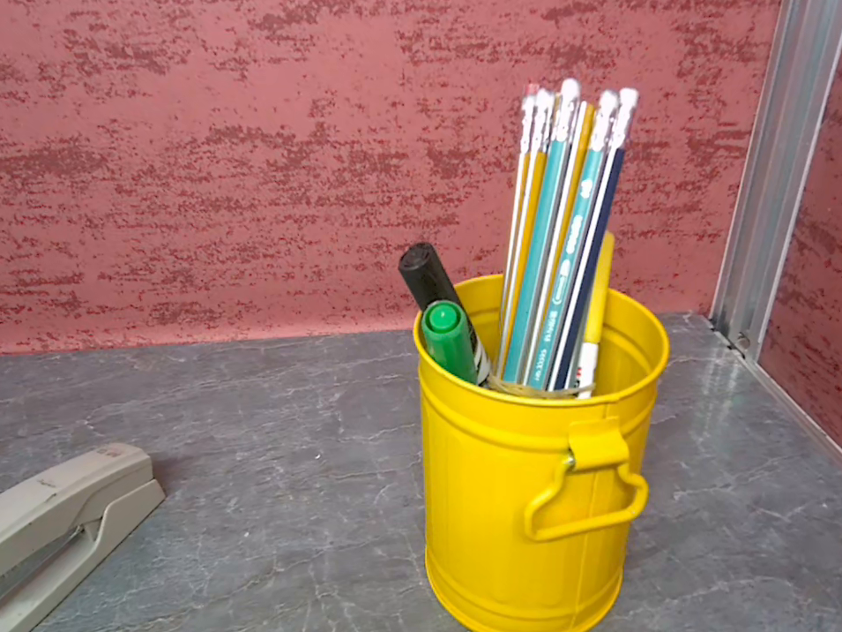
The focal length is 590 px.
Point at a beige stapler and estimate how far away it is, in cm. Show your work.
Location: (19, 551)
Edges: (0, 493), (69, 593)
Apparent size = √((69 − 0)² + (593 − 493)²) = 121 px
Real size ≈ 5.0 cm
Distance from the camera = focal length × real size / apparent size = 590 × 5.0 / 121 = 24.4 cm
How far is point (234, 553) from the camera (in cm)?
28.8
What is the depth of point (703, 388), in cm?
39.6
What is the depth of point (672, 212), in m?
0.481
